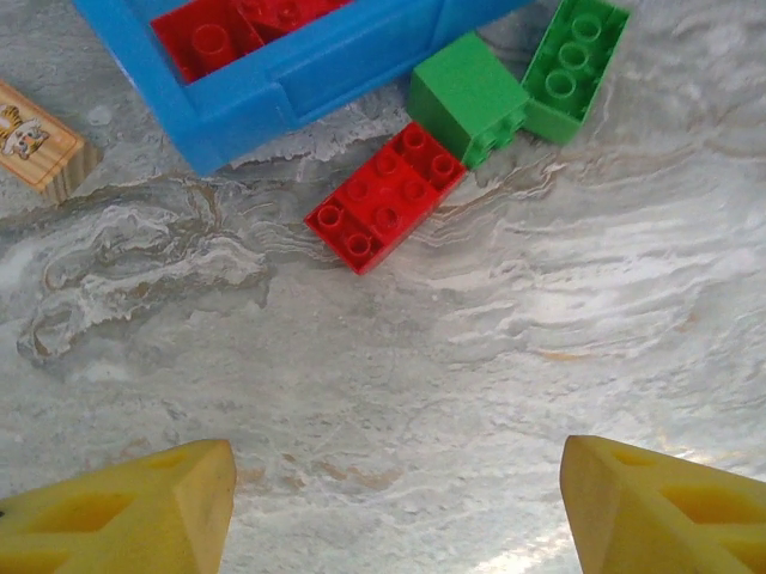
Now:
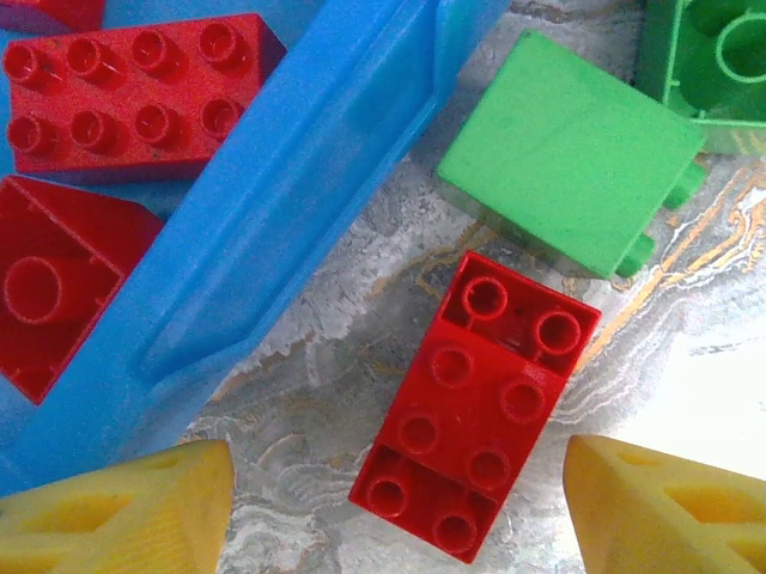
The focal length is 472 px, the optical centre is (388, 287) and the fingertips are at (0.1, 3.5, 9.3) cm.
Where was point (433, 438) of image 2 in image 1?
[365, 194]
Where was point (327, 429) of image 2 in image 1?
[294, 207]
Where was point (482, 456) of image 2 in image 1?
[387, 211]
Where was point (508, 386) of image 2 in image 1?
[410, 182]
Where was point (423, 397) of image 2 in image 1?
[366, 177]
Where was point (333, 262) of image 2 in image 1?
[336, 121]
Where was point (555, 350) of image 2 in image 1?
[439, 173]
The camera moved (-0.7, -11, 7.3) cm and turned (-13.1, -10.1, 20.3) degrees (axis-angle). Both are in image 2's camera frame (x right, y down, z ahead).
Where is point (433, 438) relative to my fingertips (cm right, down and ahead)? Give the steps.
In image 1: (365, 194)
Lens distortion: small
With the camera's turn undone = (365, 194) rotated by (13.1, 10.1, -20.3) degrees = (395, 77)
Parallax in y = 77 − 438 = -361 px
Pixels from centre = 77 − 287 = -210 px
Depth = (focal length × move down − pixels from centre × move ahead) ÷ parallax = (472 × (-11) − (-210) × 7.3) ÷ (-361) = (-5192 − (-1533)) ÷ (-361) = -3659 ÷ (-361) = 10.1 cm
Right of the camera = (x − centre x) × depth ÷ focal length = (433 − 388) × 10.1 ÷ 472 = 1.0 cm
Down from the camera = (y − centre y) × depth ÷ focal length = (438 − 287) × 10.1 ÷ 472 = 3.2 cm
Offset = (right, down, depth) − fingertips = (1.0, 3.2, 10.1) − (0.1, 3.5, 9.3) = (0.9, -0.3, 0.8) cm
If I closed now, would that point be between the fingertips? maybe
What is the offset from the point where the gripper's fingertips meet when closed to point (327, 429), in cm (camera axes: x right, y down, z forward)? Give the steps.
In image 1: (294, 207)
Lens distortion: small
With the camera's turn undone = (294, 207) rotated by (13.1, 10.1, -20.3) degrees = (332, 120)
Parallax in y = 120 − 429 = -309 px
Pixels from centre = 120 − 287 = -167 px
Depth = (focal length × move down − pixels from centre × move ahead) ÷ parallax = (472 × (-11) − (-167) × 7.3) ÷ (-309) = (-5192 − (-1219.1)) ÷ (-309) = -3972.9 ÷ (-309) = 12.9 cm
Right of the camera = (x − centre x) × depth ÷ focal length = (327 − 388) × 12.9 ÷ 472 = -1.7 cm
Down from the camera = (y − centre y) × depth ÷ focal length = (429 − 287) × 12.9 ÷ 472 = 3.9 cm
Offset = (right, down, depth) − fingertips = (-1.7, 3.9, 12.9) − (0.1, 3.5, 9.3) = (-1.8, 0.4, 3.6) cm
If I closed now, would that point be between the fingertips? no
